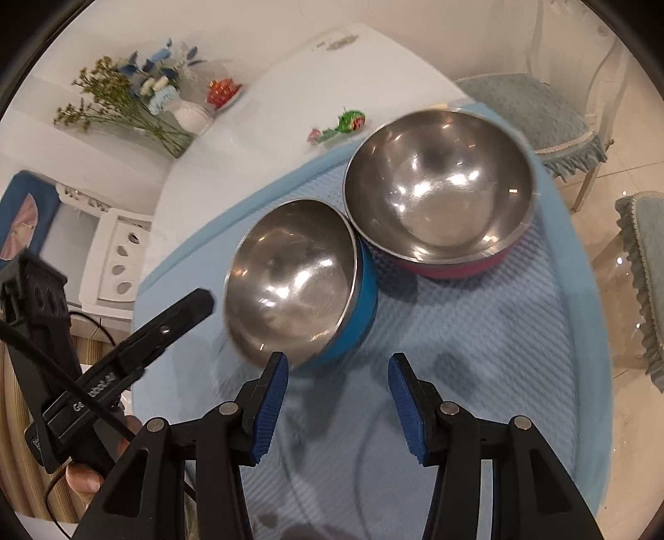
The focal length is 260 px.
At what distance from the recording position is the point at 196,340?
30.3cm

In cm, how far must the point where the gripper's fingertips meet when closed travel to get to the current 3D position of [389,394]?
6.5

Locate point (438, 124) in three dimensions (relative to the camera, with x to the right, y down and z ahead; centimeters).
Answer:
(6.9, -11.2, 13.2)

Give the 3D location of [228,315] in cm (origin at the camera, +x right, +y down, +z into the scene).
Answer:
(-8.3, 1.6, 18.9)

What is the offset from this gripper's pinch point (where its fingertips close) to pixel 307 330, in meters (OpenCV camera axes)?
(-0.021, -0.009, 0.066)

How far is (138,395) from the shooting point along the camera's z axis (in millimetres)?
390

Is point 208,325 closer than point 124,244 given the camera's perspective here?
Yes

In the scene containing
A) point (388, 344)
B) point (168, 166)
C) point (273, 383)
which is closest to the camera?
point (273, 383)

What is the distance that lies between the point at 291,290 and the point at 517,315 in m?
0.170

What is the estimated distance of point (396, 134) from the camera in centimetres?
14.7

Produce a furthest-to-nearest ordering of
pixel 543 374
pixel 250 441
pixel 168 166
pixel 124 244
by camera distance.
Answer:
pixel 168 166 → pixel 124 244 → pixel 543 374 → pixel 250 441

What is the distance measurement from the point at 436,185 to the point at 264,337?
170 millimetres

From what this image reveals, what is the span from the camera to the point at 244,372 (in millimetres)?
245

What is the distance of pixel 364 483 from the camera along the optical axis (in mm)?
158

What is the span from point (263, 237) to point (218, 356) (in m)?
0.162

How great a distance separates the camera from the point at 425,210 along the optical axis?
0.164 meters

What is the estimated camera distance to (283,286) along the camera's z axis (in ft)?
0.677

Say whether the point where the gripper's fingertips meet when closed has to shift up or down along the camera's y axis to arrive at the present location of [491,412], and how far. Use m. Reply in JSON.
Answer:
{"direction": "down", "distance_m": 0.040}

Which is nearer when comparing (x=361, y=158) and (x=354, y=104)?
(x=361, y=158)

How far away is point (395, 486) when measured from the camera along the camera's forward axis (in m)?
0.146

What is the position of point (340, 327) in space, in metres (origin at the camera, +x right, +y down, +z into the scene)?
(0.004, 0.017, 0.134)

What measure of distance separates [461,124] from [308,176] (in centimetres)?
17.9

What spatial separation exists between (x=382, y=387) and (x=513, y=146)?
183 mm

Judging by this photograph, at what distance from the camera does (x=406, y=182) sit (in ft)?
0.544

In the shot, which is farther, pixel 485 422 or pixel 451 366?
pixel 451 366

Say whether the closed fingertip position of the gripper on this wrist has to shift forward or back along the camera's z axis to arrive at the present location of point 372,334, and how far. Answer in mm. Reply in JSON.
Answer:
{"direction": "forward", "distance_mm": 58}
